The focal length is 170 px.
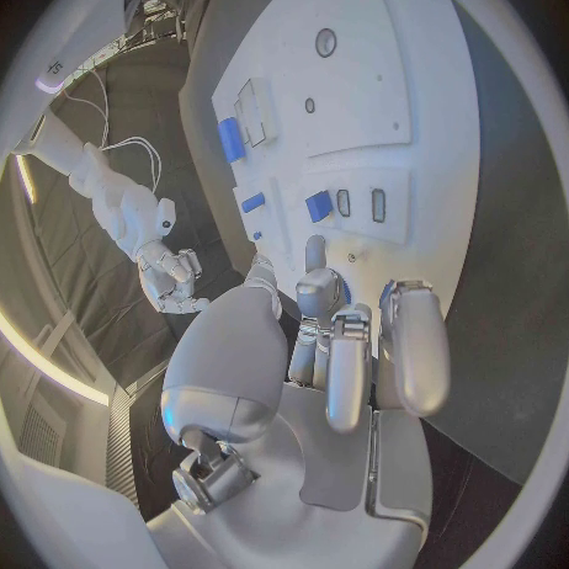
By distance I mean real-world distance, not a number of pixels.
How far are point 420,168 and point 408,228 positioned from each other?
0.137ft

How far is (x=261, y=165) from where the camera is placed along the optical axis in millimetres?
245

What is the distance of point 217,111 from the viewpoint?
261 mm

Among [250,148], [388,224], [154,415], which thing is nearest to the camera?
[388,224]

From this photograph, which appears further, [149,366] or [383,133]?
[149,366]

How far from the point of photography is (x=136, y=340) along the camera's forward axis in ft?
3.021

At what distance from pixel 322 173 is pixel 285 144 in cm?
6.5

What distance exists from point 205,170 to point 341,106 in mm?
530

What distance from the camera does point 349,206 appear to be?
152 millimetres

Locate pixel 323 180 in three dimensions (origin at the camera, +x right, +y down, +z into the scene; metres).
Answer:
(0.042, -0.090, 0.167)

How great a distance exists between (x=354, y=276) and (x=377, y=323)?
6.0 centimetres

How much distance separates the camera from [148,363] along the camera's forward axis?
103.2cm

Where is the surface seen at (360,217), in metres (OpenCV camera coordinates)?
(0.073, -0.052, 0.149)

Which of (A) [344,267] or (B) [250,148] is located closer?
(A) [344,267]

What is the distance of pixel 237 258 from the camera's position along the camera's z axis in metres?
0.629

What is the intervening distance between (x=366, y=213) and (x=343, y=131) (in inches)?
2.51

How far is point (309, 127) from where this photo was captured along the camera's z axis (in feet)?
0.466

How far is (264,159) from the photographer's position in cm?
23.2

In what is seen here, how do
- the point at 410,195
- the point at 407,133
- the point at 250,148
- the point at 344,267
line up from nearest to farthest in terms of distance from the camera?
the point at 407,133 → the point at 410,195 → the point at 344,267 → the point at 250,148

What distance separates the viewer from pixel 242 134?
231 mm

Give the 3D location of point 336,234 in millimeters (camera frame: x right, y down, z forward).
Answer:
(63, -48, 195)

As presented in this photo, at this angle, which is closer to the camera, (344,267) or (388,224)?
(388,224)

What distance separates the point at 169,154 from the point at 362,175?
1.118 meters
